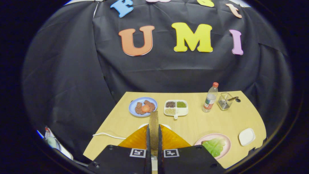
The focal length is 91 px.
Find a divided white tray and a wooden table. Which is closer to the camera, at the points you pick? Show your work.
Divided white tray: at (183, 111), depth ≈ 53.3 cm
Wooden table: at (200, 122), depth ≈ 44.2 cm
Depths: 44.2 < 53.3
Answer: wooden table
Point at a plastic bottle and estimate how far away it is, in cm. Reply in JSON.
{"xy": [209, 98], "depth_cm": 46.2}
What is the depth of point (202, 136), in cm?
32.9
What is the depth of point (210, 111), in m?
0.521
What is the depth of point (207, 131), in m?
0.376
